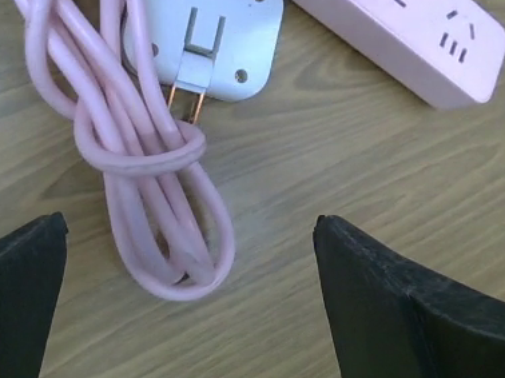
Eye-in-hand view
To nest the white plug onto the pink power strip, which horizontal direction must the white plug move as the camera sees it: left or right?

Right.

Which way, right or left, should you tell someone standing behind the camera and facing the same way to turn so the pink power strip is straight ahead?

Right.

